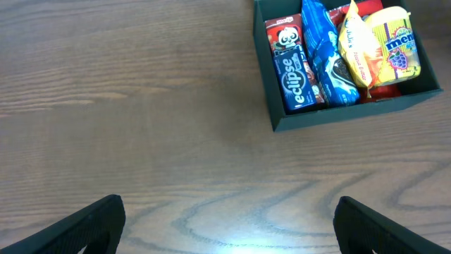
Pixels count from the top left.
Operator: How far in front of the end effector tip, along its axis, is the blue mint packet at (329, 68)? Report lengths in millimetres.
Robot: approximately 244 mm
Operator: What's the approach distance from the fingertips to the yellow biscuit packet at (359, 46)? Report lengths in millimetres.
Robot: approximately 234 mm
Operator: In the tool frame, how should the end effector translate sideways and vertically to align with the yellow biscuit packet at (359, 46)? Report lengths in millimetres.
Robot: 168 mm right, 38 mm up
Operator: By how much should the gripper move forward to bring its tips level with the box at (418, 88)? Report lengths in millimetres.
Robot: approximately 226 mm
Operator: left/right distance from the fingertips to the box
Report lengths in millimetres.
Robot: 258 mm right
